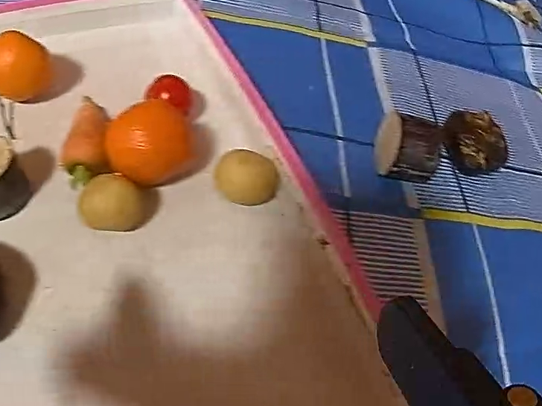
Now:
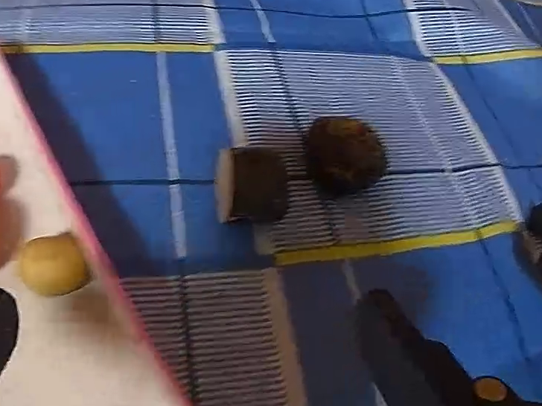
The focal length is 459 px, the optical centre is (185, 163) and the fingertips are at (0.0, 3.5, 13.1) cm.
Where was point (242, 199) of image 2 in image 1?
[405, 155]
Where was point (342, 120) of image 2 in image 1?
[477, 114]
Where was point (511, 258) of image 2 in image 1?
out of view
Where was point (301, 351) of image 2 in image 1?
[441, 288]
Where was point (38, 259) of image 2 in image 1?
[243, 166]
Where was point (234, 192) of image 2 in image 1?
[399, 148]
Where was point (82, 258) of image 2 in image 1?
[276, 177]
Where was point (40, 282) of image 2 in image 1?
[236, 191]
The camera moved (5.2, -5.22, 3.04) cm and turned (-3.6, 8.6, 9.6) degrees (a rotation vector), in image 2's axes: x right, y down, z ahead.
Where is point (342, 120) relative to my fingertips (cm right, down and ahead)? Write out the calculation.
In image 1: (477, 114)
Lens distortion: too large to triangulate
Depth ≈ 24.0 cm
Right of the camera ≈ 8.6 cm
Down from the camera ≈ -2.3 cm
Offset = (right, down, depth) - fingertips = (8.6, -2.3, 24.0) - (0.0, 3.5, 13.1) = (8.6, -5.8, 10.9) cm
Would the fingertips close on that exact spot? no
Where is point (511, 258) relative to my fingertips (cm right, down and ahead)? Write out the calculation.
In image 1: out of view, so can't triangulate
Depth ≈ 21.6 cm
Right of the camera ≈ 19.2 cm
Down from the camera ≈ 5.6 cm
Offset = (right, down, depth) - fingertips = (19.2, 5.6, 21.6) - (0.0, 3.5, 13.1) = (19.2, 2.1, 8.5) cm
Would the fingertips close on that exact spot? no
